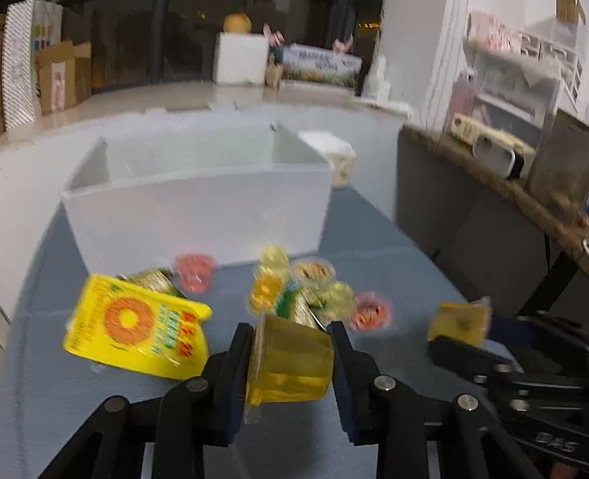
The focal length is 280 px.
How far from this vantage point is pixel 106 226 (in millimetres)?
230

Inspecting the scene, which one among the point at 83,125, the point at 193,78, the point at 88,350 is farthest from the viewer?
the point at 193,78

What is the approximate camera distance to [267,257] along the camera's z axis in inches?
12.06

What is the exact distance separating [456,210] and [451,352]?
1.199 m

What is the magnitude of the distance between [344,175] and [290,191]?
26.4cm

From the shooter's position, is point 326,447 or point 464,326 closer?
point 464,326

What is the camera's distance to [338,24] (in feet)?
3.051

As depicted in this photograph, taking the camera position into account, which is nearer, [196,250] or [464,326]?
[464,326]

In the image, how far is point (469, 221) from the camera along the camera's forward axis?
1193 mm

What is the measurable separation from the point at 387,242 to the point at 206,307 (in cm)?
28.1

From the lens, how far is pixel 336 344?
0.336ft

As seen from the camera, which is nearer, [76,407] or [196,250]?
[76,407]

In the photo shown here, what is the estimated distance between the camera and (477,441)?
4.7cm

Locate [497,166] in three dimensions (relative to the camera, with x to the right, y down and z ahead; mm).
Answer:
(463, -174, 506)

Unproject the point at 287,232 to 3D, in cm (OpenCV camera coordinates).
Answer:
(-0.8, -0.8, 32.7)

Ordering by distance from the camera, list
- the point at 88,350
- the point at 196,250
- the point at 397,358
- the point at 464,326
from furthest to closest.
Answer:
the point at 196,250 > the point at 397,358 > the point at 88,350 > the point at 464,326

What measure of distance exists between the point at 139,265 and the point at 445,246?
135.9 cm

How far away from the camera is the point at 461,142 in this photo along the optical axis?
702 millimetres

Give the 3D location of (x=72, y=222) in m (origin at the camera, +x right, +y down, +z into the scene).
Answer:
(-0.214, -0.021, 0.210)

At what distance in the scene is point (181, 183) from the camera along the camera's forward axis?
0.239m

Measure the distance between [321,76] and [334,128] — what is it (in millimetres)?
349

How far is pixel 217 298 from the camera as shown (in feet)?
0.929

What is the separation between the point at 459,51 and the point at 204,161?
82.0 centimetres
